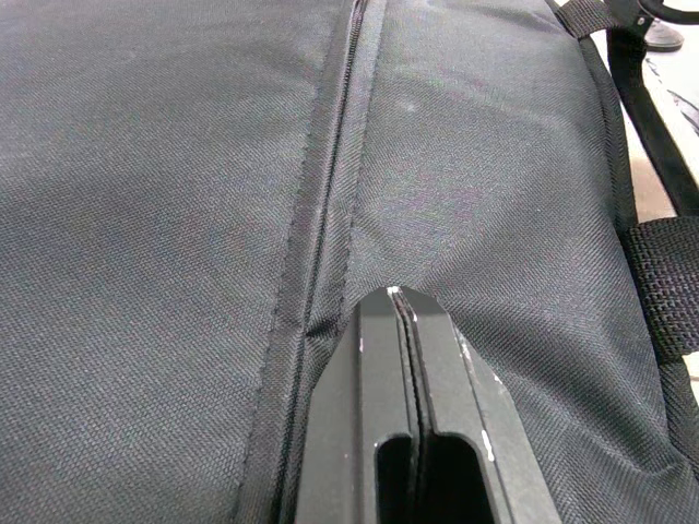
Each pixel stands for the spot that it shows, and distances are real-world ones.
point column 315, row 364 / point column 578, row 352 distance:
6.1 cm
measured depth of point column 402, row 31:
16.4 cm
foreground pick, point column 578, row 352 vs point column 90, row 63:
point column 578, row 352
depth reading for point column 315, row 364:
8.9 cm
est. distance point column 32, row 357 to point column 414, row 370:
7.6 cm
